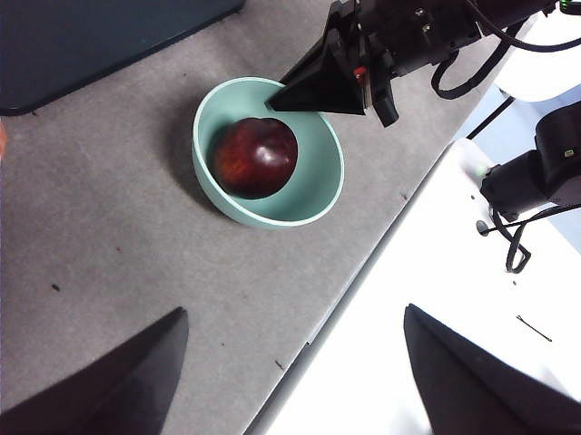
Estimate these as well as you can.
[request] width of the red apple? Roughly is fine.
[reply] 0.06 m
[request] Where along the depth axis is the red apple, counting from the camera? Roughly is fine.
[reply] 0.29 m
